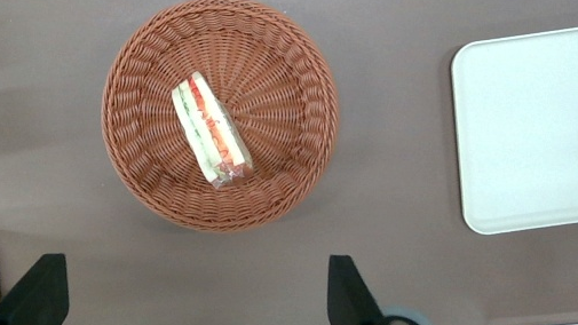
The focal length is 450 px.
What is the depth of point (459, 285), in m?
0.626
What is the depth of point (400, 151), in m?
0.604
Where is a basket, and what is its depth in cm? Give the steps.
Position in the image: (266, 70)
Edges: (137, 31), (303, 197)
Size in the image = sqrt((303 - 137)^2 + (197 - 31)^2) = 235 px
Physical size: about 29.1 cm
Distance from the camera = focal length * physical size / size in the image = 450 * 29.1 / 235 = 55.7 cm
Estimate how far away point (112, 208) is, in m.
0.621
